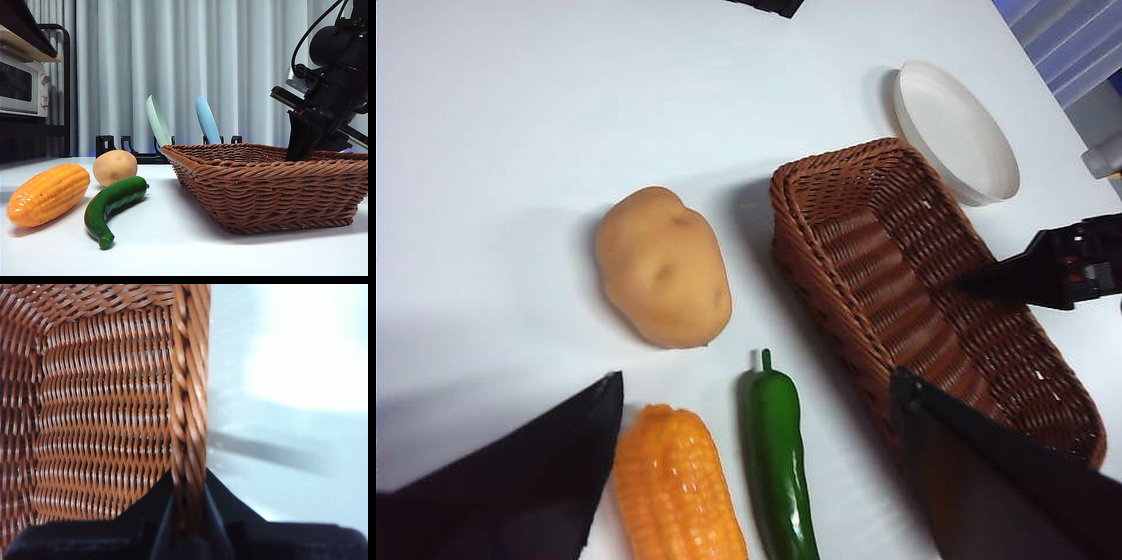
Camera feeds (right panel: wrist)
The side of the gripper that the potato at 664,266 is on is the left.
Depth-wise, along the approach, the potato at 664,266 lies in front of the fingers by 13.9 cm.
